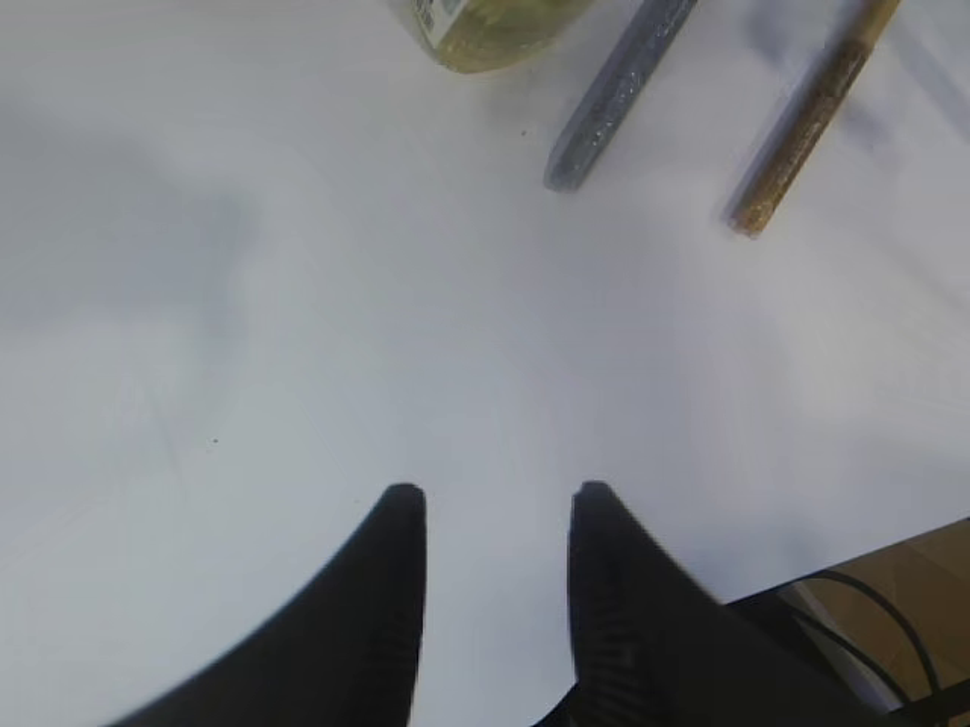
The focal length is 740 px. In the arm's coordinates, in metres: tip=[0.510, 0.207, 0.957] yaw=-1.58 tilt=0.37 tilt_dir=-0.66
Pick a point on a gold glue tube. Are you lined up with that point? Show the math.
Gold glue tube: at (813, 108)
Spot straight below the gripper: (386, 382)
Offset right in the picture ~ 0.190 m
Offset up in the picture ~ 0.121 m
Picture right, in the arm's axes = (cos(yaw), sin(yaw)) = (cos(-1.58), sin(-1.58)) = (-0.009, -1.000)
Picture up, in the arm's axes = (-sin(yaw), cos(yaw)) = (1.000, -0.009)
Move = offset right * picture right + offset up * picture up = 0.190 * (-0.009, -1.000) + 0.121 * (1.000, -0.009) = (0.119, -0.191) m
Target = tip + move = (0.510, 0.207) + (0.119, -0.191) = (0.629, 0.016) m
Length of the move = sqrt(0.119**2 + (-0.191)**2) = 0.225 m
Lined up (within 0.02 m)? 0.225 >= 0.02, so no
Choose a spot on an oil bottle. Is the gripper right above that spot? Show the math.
Oil bottle: at (487, 28)
Spot straight below the gripper: (386, 382)
Offset right in the picture ~ 0.030 m
Offset up in the picture ~ 0.127 m
Picture right, in the arm's axes = (cos(yaw), sin(yaw)) = (cos(-1.58), sin(-1.58)) = (-0.009, -1.000)
Picture up, in the arm's axes = (-sin(yaw), cos(yaw)) = (1.000, -0.009)
Move = offset right * picture right + offset up * picture up = 0.030 * (-0.009, -1.000) + 0.127 * (1.000, -0.009) = (0.127, -0.031) m
Target = tip + move = (0.510, 0.207) + (0.127, -0.031) = (0.637, 0.176) m
Length of the move = sqrt(0.127**2 + (-0.031)**2) = 0.131 m
Lined up (within 0.02 m)? 0.131 >= 0.02, so no
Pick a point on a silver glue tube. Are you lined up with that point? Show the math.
Silver glue tube: at (619, 91)
Spot straight below the gripper: (386, 382)
Offset right in the picture ~ 0.096 m
Offset up in the picture ~ 0.121 m
Picture right, in the arm's axes = (cos(yaw), sin(yaw)) = (cos(-1.58), sin(-1.58)) = (-0.009, -1.000)
Picture up, in the arm's axes = (-sin(yaw), cos(yaw)) = (1.000, -0.009)
Move = offset right * picture right + offset up * picture up = 0.096 * (-0.009, -1.000) + 0.121 * (1.000, -0.009) = (0.120, -0.097) m
Target = tip + move = (0.510, 0.207) + (0.120, -0.097) = (0.630, 0.110) m
Length of the move = sqrt(0.120**2 + (-0.097)**2) = 0.154 m
Lined up (within 0.02 m)? 0.154 >= 0.02, so no
